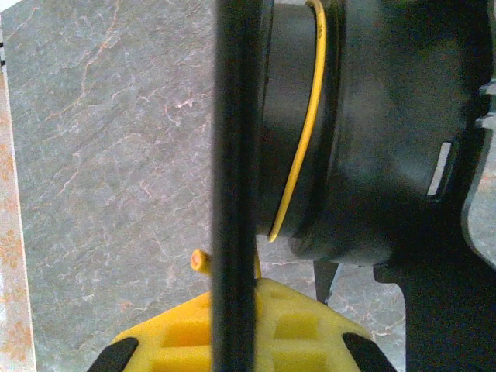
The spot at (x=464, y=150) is 175 mm above the floor.
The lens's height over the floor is 281 mm.
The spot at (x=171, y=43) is 0 mm above the floor.
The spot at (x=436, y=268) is 174 mm above the floor.
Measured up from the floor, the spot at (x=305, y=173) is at 183 mm.
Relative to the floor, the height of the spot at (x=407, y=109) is 179 mm.
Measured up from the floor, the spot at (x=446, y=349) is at 182 mm.
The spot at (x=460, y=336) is 185 mm above the floor.
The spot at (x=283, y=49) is 191 mm above the floor.
